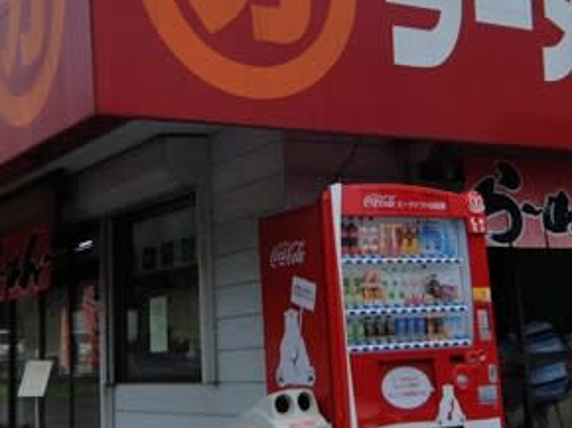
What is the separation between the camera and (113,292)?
29.7 ft

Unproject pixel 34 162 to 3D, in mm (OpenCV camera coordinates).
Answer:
(-1746, -364, 6799)

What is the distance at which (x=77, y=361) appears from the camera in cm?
999

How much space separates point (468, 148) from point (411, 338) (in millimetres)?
1816

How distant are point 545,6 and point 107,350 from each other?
4980 mm

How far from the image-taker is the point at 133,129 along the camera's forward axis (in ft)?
23.9

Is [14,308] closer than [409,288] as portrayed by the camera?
No

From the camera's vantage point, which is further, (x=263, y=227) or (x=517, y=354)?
(x=517, y=354)

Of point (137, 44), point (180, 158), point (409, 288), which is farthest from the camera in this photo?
point (180, 158)

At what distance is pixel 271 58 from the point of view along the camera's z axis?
5.72 metres

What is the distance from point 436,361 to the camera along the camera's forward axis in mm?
6301

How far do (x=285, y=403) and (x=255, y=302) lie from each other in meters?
1.26

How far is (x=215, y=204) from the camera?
25.1ft

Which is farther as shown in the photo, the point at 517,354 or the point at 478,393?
the point at 517,354

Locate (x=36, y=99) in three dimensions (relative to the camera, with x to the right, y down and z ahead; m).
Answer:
(-1.52, -0.70, 5.92)

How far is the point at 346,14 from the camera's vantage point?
237 inches

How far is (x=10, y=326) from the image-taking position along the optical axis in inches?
470

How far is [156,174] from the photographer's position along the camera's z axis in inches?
304

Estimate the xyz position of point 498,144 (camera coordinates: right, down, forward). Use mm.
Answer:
(1481, -482, 6663)

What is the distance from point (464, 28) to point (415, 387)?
7.96 feet

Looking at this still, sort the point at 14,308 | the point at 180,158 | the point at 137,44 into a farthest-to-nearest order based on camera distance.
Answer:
the point at 14,308 > the point at 180,158 > the point at 137,44

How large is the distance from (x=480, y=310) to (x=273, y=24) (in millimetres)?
2404

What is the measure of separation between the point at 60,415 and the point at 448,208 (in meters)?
5.64
